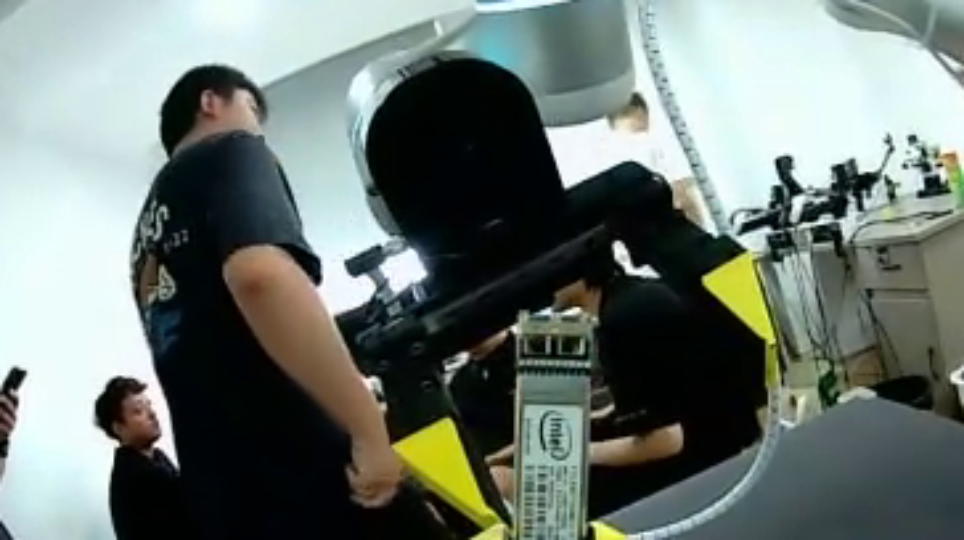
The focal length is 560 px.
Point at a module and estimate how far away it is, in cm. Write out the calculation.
Location: (552, 461)
Endpoints: (511, 453), (585, 457)
Size in the image = √((585 − 511)² + (457 − 453)²) = 74 px
Actual size ≈ 1.4 cm
Distance from the camera = focal length × actual size / size in the image = 560 × 1.4 / 74 = 10.6 cm
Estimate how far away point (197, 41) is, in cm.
210.3
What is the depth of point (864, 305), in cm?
187.8
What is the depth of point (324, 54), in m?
2.602
